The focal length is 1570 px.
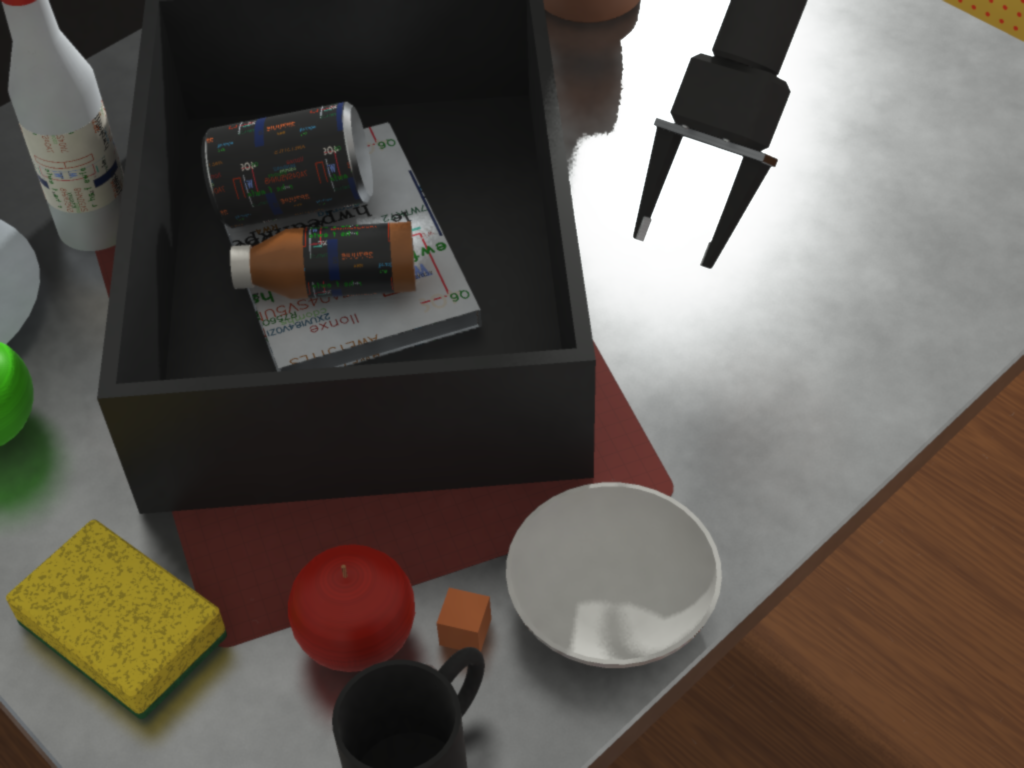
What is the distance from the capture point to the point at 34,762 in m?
1.61

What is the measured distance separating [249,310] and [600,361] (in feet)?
0.85

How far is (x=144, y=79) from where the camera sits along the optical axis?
1127mm

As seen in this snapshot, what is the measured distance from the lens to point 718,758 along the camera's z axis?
159.5 cm

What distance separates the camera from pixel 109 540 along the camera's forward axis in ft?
3.21

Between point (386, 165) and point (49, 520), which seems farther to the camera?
point (386, 165)

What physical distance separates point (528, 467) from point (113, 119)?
507 millimetres

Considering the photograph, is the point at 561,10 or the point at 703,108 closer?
the point at 703,108

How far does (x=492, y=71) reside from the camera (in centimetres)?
126.2

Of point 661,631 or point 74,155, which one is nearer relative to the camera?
point 661,631

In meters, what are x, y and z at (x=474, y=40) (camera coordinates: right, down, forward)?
(-0.030, -0.271, 1.237)

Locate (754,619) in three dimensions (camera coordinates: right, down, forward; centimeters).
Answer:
(15.2, 14.8, 98.4)

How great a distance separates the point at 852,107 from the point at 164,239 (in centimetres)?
55.7

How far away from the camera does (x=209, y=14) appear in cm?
119.9

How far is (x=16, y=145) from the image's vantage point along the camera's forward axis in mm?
1268

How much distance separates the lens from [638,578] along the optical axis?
0.98 m

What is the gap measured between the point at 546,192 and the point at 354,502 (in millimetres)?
278
